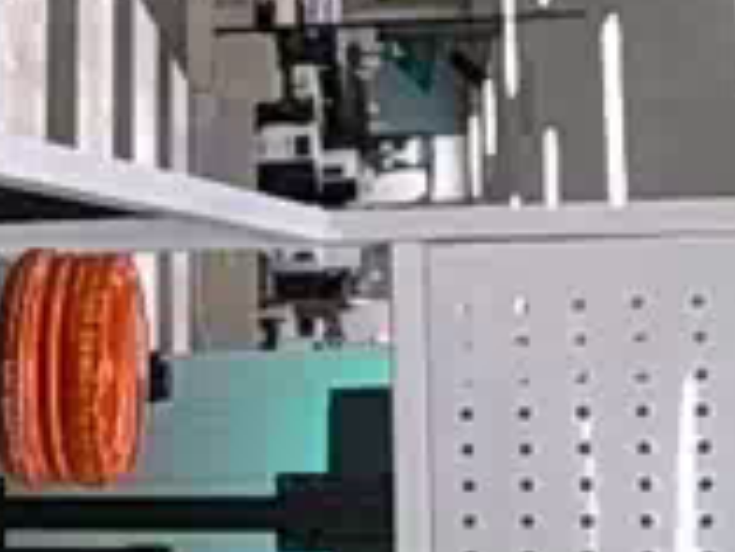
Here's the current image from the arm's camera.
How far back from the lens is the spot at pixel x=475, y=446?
About 0.468 m.
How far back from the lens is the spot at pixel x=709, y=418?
About 0.473 m.
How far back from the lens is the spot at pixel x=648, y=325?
About 0.477 m.
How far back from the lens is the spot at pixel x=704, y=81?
About 4.935 m.
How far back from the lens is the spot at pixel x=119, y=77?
About 4.853 m.
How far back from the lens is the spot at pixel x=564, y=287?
About 0.478 m.
